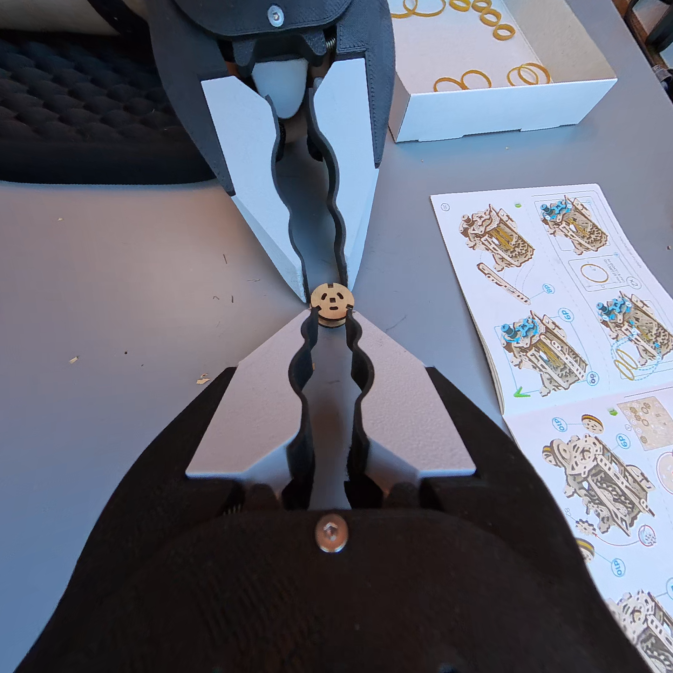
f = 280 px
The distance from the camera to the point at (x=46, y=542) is five inches.
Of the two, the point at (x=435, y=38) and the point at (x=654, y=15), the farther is the point at (x=654, y=15).
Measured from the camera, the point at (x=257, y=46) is four inches away.
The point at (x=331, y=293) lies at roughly six inches from the camera.
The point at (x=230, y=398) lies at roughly three inches from the camera.
